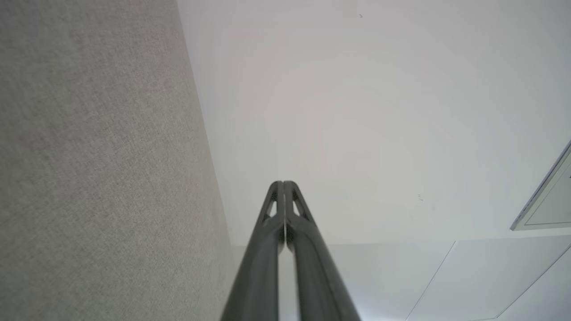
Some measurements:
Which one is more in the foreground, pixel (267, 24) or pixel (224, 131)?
Pixel (267, 24)
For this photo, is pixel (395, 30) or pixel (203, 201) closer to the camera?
Pixel (203, 201)
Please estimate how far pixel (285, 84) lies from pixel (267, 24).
128 millimeters
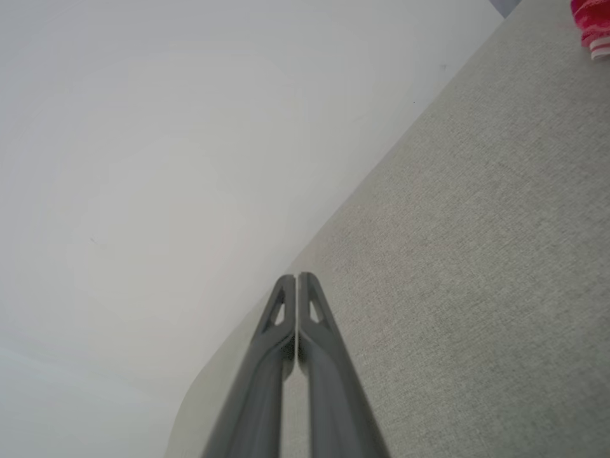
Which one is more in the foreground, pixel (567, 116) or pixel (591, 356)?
Pixel (591, 356)
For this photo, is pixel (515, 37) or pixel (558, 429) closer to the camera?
Pixel (558, 429)
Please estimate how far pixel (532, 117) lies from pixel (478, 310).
146 millimeters
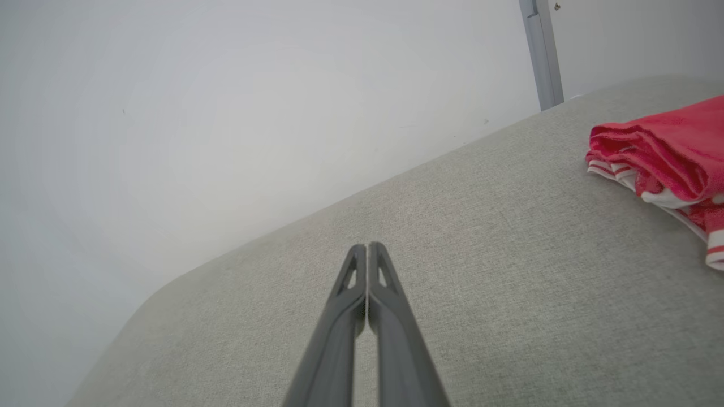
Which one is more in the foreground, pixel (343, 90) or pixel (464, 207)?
Pixel (464, 207)
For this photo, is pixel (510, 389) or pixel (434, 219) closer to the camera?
Pixel (510, 389)
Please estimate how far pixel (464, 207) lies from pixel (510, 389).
169 millimeters
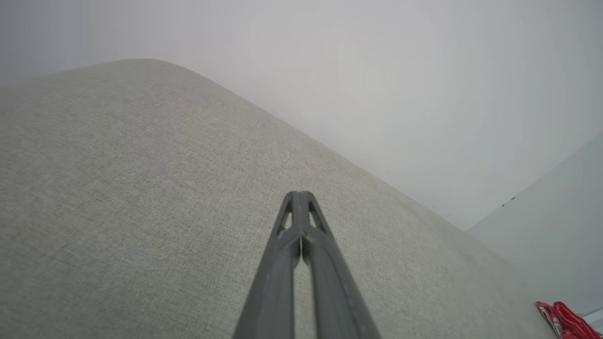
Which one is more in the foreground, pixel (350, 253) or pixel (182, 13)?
Pixel (350, 253)
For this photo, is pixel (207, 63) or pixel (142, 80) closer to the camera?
Pixel (142, 80)
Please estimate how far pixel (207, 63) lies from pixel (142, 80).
273 millimeters
